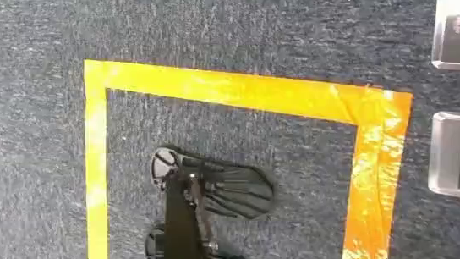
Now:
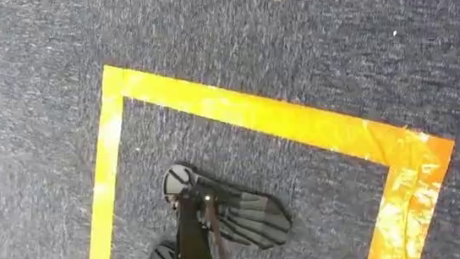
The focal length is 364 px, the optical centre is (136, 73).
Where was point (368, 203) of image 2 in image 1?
[341, 162]
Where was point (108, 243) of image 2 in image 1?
[105, 234]
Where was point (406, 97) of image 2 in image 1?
[365, 58]
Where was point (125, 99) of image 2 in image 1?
[108, 90]
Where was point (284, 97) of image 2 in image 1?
[255, 71]
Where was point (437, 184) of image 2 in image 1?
[401, 136]
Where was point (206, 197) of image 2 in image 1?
[191, 175]
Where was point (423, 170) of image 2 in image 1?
[387, 124]
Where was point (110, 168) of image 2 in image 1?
[99, 159]
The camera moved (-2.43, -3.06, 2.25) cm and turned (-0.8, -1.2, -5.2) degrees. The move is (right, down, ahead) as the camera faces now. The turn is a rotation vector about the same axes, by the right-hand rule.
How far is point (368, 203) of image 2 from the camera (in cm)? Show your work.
In image 1: (341, 162)
Lens distortion: small
Corrected for the turn = (341, 162) rotated by (0.8, 1.2, 5.2) degrees = (342, 176)
Shift in y = 176 − 203 = -27 px
Pixels from centre = 176 − 73 = 103 px
Depth = (focal length × move down − pixels from centre × move ahead) ÷ shift = (364 × (-3.06) − 103 × 2.25) ÷ (-27) = (-1113.84 − 231.75) ÷ (-27) = -1345.59 ÷ (-27) = 49.8 cm
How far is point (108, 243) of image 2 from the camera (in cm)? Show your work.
In image 1: (105, 234)
Lens distortion: small
Corrected for the turn = (105, 234) rotated by (0.8, 1.2, 5.2) degrees = (99, 225)
Shift in y = 225 − 243 = -18 px
Pixels from centre = 225 − 73 = 152 px
Depth = (focal length × move down − pixels from centre × move ahead) ÷ shift = (364 × (-3.06) − 152 × 2.25) ÷ (-18) = (-1113.84 − 342) ÷ (-18) = -1455.84 ÷ (-18) = 80.9 cm
